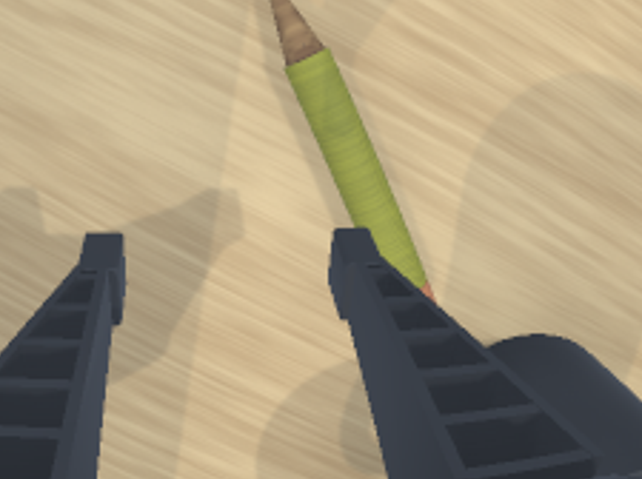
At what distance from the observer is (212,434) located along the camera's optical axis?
23.5cm

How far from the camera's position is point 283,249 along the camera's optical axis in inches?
8.67

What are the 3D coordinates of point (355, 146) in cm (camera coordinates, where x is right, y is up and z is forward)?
(1.0, 2.6, 20.0)

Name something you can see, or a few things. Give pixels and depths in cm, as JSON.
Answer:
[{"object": "marker", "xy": [343, 138], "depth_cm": 19.9}]

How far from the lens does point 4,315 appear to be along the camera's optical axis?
217mm

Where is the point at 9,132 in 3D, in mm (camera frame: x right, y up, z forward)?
(-96, 32, 202)

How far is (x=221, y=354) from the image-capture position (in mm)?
227

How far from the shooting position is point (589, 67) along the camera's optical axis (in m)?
0.217

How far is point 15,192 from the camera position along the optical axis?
0.678 feet

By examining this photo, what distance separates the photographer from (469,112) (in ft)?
0.708

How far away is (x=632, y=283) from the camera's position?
9.37 inches
